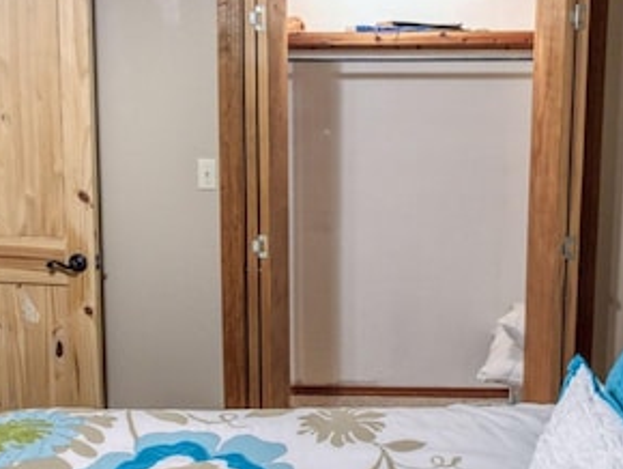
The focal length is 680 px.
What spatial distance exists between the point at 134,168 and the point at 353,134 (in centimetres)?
114

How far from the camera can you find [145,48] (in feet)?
7.84

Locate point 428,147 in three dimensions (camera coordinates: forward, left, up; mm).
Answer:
(3195, -566, 423)

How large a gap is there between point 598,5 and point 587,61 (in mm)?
214

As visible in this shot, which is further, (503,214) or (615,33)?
(503,214)

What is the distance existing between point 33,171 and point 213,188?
0.62 m

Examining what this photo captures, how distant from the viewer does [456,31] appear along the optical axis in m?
2.99

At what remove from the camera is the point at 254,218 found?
8.06 ft

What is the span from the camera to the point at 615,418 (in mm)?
1187

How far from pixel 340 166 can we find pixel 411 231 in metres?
0.47

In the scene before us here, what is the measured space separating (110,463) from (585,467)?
0.99 m

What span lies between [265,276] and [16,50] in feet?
3.81

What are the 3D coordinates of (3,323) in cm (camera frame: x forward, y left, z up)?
(253, 110, -31)

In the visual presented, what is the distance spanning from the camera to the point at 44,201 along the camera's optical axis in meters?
2.43

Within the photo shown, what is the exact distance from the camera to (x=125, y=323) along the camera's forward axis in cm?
259

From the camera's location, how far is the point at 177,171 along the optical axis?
247 cm

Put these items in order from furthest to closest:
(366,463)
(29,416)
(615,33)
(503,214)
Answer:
(503,214), (615,33), (29,416), (366,463)

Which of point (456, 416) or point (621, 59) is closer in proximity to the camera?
point (456, 416)

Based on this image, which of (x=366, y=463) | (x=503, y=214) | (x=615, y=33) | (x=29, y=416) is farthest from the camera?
(x=503, y=214)

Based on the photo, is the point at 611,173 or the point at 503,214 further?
the point at 503,214

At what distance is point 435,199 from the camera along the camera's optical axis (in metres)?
3.24

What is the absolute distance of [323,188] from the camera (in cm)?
328

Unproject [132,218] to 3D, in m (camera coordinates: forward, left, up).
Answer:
(2.51, 0.65, 0.07)
